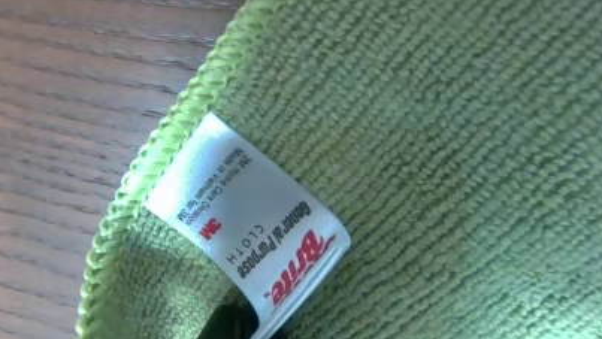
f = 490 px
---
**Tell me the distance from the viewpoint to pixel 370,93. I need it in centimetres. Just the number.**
7.4

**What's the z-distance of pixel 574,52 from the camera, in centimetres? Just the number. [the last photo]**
6.9

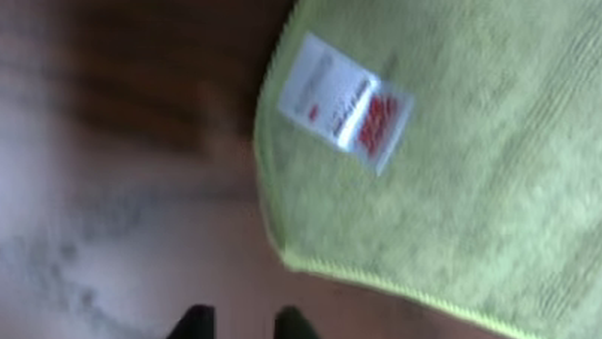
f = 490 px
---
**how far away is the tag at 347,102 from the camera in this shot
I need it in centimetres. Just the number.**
13.6

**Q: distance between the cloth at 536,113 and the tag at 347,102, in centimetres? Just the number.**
6.5

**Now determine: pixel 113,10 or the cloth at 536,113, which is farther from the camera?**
cloth at 536,113

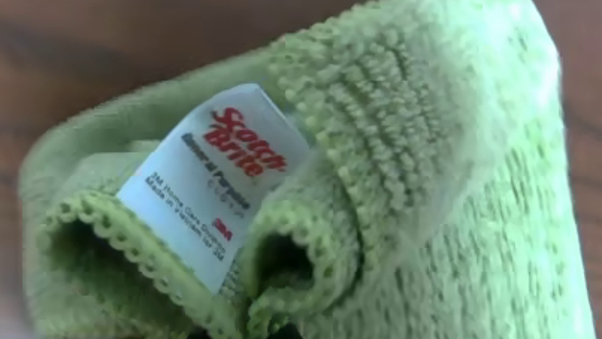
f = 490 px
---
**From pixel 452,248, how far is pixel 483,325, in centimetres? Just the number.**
2.4

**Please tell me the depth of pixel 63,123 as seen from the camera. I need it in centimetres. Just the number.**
12.9

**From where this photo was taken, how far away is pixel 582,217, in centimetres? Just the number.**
18.0

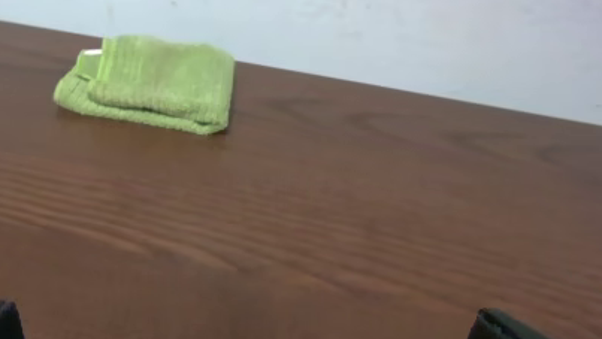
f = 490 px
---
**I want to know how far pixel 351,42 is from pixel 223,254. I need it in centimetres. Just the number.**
39.7

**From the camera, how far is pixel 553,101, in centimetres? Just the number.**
66.9

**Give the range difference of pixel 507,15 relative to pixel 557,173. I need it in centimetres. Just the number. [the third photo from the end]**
-2.8

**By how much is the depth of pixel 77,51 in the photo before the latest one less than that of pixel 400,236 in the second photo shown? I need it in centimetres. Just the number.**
2.7

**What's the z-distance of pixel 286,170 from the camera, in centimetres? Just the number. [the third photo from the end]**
13.6

